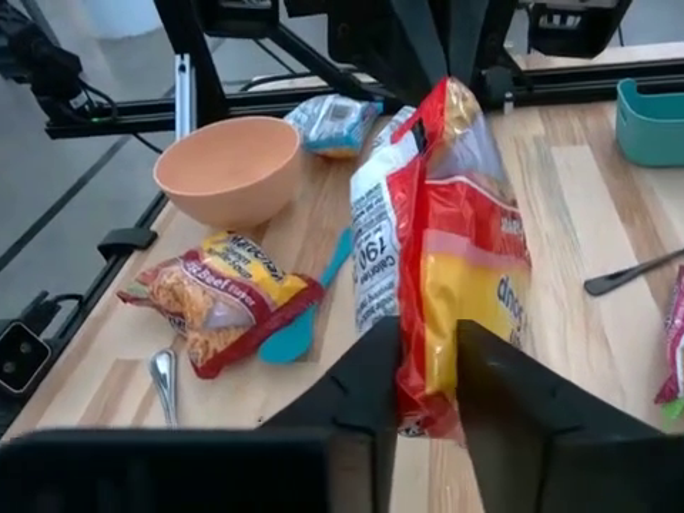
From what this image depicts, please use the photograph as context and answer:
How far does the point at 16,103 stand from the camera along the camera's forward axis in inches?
136.56

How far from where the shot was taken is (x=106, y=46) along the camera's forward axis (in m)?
3.917

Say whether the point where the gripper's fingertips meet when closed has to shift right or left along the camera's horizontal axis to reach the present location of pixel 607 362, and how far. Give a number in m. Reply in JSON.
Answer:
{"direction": "right", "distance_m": 0.170}

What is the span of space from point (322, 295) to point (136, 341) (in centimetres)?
16.6

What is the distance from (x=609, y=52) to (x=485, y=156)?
0.721 metres

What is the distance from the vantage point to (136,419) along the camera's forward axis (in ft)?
1.175

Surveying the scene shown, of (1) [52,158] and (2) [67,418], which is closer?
(2) [67,418]

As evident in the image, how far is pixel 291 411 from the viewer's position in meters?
0.064

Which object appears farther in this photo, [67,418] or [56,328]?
[56,328]

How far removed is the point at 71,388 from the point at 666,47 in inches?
33.31

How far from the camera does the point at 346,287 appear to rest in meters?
0.418

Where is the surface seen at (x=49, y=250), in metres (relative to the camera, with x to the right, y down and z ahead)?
(-1.234, -0.027, 2.079)

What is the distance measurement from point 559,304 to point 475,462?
1.020ft

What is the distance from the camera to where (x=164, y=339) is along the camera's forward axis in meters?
0.412

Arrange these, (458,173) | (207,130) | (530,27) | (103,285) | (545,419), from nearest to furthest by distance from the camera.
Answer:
1. (545,419)
2. (458,173)
3. (530,27)
4. (103,285)
5. (207,130)

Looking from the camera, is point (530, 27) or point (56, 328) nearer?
point (530, 27)

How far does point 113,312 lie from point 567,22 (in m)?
0.430

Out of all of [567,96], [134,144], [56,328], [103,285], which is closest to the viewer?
[56,328]

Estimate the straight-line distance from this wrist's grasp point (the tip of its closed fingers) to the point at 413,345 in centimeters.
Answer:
1.7

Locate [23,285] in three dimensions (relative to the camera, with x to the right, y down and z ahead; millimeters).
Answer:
(-1238, 115, 1926)

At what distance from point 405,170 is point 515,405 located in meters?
0.067

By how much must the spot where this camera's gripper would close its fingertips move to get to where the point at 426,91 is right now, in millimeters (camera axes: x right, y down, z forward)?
(6, -71, 36)

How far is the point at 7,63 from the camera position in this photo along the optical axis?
0.667m

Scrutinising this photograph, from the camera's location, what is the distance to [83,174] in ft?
8.324

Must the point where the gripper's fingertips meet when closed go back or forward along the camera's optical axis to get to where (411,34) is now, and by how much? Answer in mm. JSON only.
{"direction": "forward", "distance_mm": 38}

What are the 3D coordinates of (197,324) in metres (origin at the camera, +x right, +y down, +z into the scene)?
(-0.107, 0.051, 0.358)

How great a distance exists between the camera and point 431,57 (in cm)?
14.3
